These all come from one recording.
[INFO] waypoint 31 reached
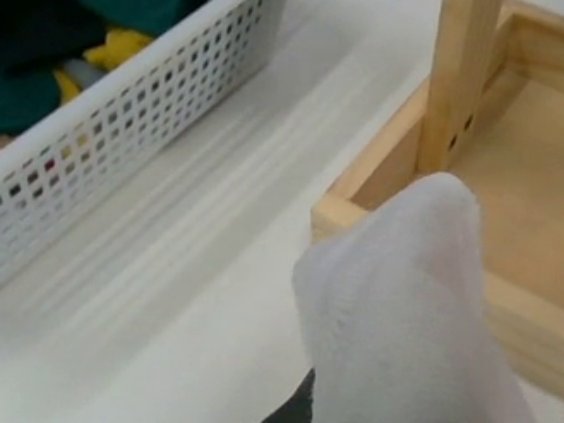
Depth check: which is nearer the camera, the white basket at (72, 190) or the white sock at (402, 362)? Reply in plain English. Going with the white sock.
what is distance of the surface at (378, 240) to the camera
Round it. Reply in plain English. Its depth is about 12 centimetres.
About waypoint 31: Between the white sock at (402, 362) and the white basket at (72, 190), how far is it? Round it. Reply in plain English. Approximately 32 centimetres.
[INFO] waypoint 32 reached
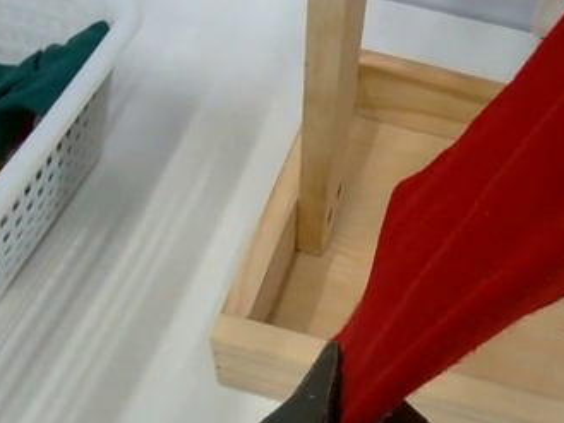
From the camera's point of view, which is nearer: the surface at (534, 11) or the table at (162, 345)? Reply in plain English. The table at (162, 345), I think.
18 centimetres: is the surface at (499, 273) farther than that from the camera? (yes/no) no
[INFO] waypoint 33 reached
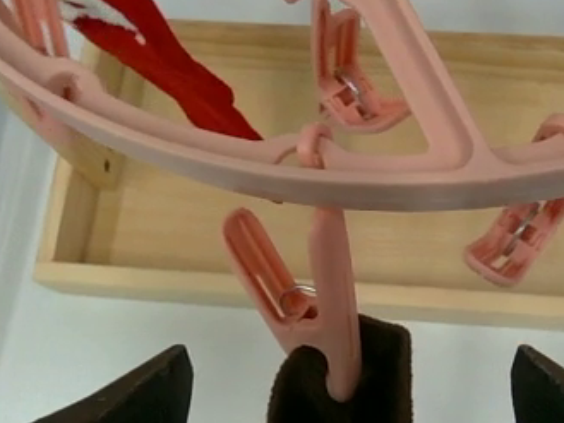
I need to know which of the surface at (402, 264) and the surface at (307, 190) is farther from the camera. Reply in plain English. That's the surface at (402, 264).
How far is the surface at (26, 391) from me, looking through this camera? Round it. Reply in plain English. That's 56 centimetres.
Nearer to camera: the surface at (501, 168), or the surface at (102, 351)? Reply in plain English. The surface at (501, 168).
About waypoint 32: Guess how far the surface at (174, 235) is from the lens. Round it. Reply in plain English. Maybe 42 centimetres.
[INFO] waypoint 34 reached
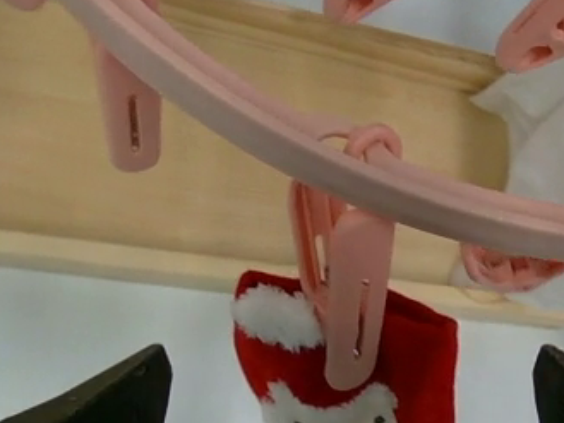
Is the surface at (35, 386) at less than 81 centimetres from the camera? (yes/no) yes
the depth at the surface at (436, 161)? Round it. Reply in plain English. Approximately 61 centimetres.
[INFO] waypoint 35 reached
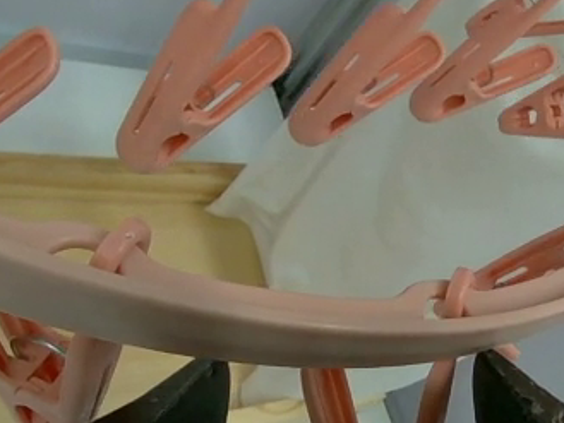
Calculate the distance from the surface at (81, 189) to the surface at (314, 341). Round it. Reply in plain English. Roughly 49 centimetres.
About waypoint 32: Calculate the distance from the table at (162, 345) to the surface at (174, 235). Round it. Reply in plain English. About 8 centimetres.
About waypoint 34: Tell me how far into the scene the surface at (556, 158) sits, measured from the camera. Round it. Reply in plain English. Roughly 54 centimetres from the viewpoint.
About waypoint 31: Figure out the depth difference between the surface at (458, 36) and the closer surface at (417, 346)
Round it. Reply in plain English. It's 25 centimetres farther away.
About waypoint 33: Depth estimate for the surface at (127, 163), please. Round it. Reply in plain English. Depth: 62 centimetres.
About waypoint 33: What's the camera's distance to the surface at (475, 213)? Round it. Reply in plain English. It's roughly 55 centimetres from the lens.
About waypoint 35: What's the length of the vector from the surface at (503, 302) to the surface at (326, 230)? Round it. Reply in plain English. About 42 centimetres, straight-line.
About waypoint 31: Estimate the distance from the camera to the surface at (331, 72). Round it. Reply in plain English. I'd estimate 50 centimetres.
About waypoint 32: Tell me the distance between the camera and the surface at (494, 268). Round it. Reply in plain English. About 8 centimetres from the camera.
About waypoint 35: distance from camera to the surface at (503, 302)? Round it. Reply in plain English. It's roughly 13 centimetres from the lens.
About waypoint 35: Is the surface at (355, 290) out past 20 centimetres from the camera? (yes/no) yes
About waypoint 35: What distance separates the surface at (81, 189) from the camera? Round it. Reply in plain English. Close to 57 centimetres.
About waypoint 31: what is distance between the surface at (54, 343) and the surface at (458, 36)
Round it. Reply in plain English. Close to 26 centimetres.
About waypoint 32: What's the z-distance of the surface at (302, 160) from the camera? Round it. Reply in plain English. I'd say 35 centimetres.
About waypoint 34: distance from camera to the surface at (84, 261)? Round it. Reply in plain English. Estimated at 48 centimetres.
